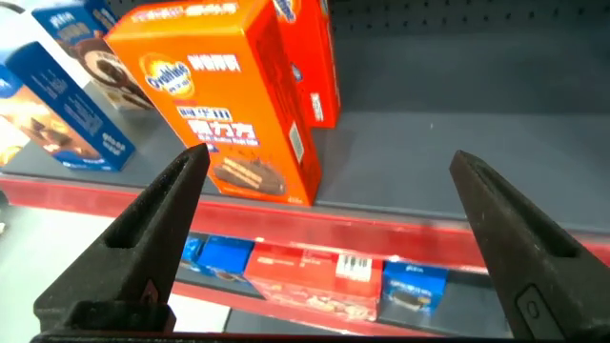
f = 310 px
Can you see whether the spot at (235, 25) or the spot at (360, 62) is farther from the camera?
The spot at (360, 62)
Given the spot at (167, 202) and the spot at (491, 107), return the one farther from the camera.
The spot at (491, 107)
What distance separates the spot at (225, 320) from the camera?
113.5 cm
Is the spot at (516, 70) more remote from the camera than the spot at (236, 281)? (yes/no)
No
